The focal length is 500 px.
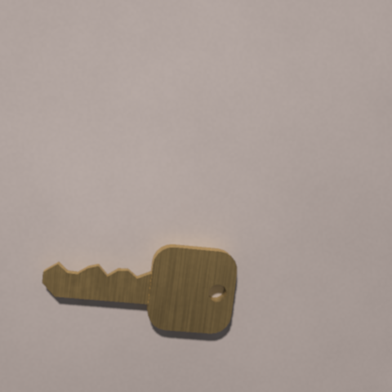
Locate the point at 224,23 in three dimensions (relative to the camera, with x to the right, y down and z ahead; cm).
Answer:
(0.6, -3.7, 10.7)

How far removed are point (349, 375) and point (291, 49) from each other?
0.254 ft

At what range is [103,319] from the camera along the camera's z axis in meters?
0.111

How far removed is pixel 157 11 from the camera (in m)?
0.105

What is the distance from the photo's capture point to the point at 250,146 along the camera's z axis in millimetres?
112

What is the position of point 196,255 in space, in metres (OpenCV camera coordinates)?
(0.000, 0.013, 0.110)

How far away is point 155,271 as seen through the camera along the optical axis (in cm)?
10.9

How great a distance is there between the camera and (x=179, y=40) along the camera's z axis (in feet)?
0.348

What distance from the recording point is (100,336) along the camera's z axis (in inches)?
4.39

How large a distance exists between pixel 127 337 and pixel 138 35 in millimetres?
67

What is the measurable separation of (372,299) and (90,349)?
67mm

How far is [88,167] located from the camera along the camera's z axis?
106mm

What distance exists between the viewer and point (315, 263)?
0.117 metres
